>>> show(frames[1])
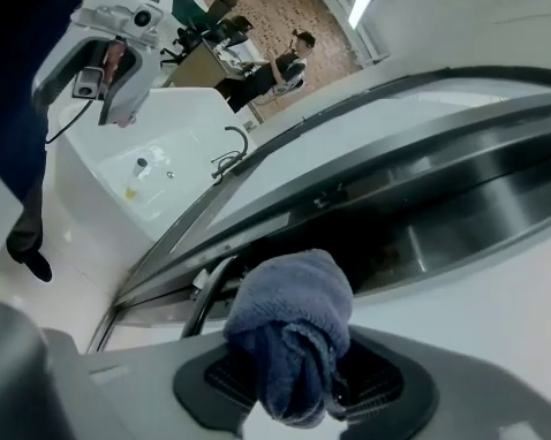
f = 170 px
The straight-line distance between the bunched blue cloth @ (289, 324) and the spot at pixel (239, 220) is 0.210 meters.
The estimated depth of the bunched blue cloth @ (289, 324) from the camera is 0.069 meters.
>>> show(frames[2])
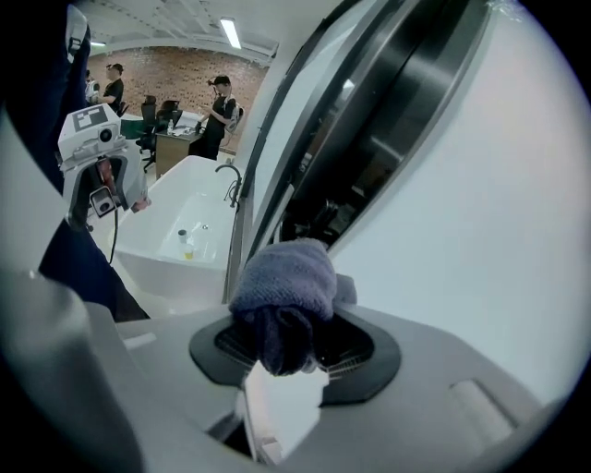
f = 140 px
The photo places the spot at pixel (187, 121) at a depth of 2.252 meters.
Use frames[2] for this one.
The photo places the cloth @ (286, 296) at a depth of 0.074 meters.
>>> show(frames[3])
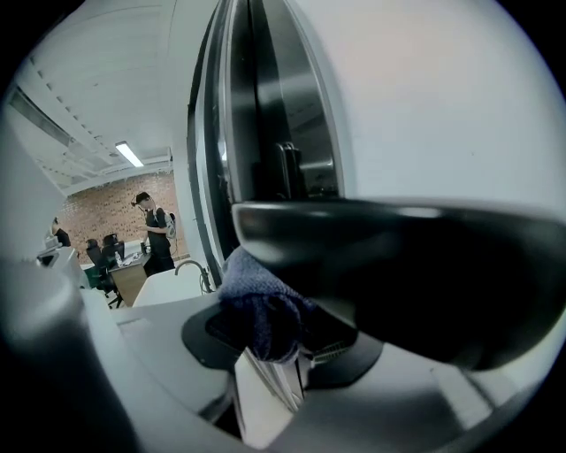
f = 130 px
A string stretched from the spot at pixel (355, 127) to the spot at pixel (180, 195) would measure 2.769 meters.
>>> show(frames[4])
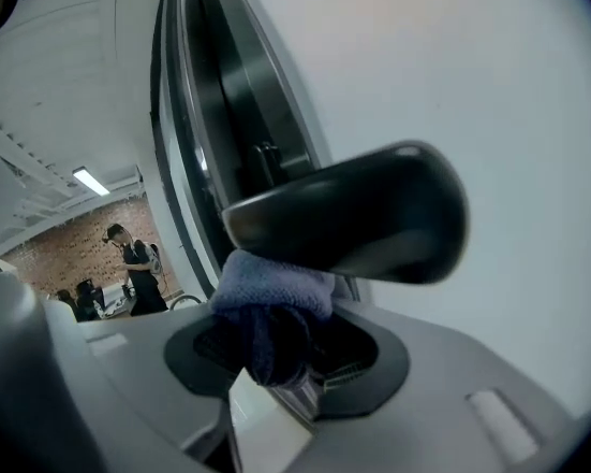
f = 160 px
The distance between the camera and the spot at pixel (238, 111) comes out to 0.115 meters.
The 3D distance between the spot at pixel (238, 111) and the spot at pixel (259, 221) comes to 0.124 meters.
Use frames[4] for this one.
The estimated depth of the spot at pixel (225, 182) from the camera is 0.129 meters.
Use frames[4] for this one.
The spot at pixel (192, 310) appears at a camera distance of 0.076 meters.
